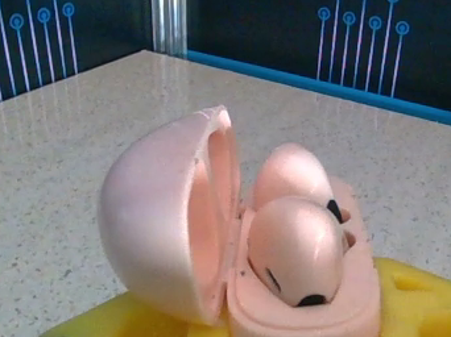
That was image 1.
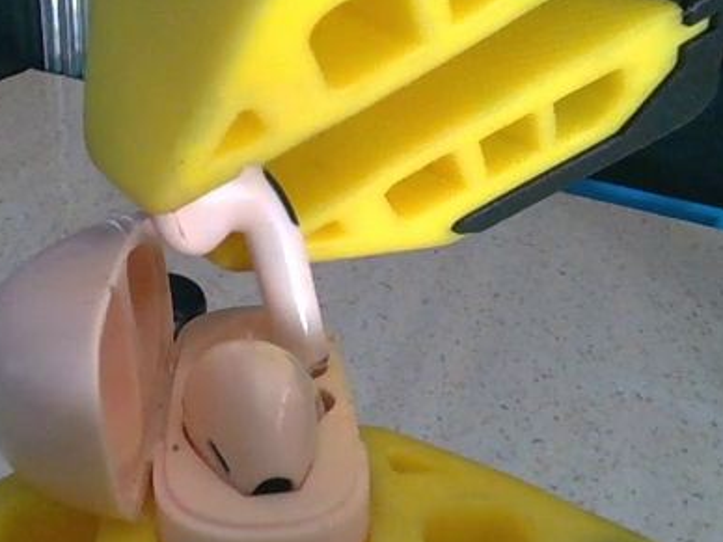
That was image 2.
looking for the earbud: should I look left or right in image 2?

Left.

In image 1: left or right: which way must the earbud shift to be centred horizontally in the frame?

Left.

